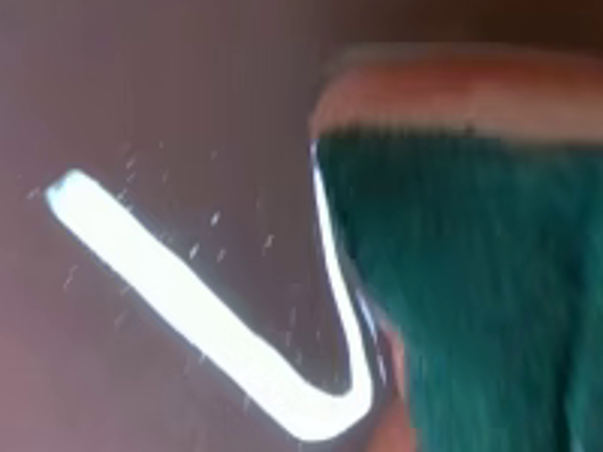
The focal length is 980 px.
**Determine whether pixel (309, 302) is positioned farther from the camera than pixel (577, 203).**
Yes

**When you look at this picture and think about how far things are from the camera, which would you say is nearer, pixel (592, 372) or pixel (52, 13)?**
Pixel (592, 372)

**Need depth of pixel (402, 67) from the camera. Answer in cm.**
Around 12.3 centimeters

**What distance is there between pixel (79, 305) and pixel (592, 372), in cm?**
Around 8.3 centimeters

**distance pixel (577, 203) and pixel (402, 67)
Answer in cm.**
Around 3.2 centimeters

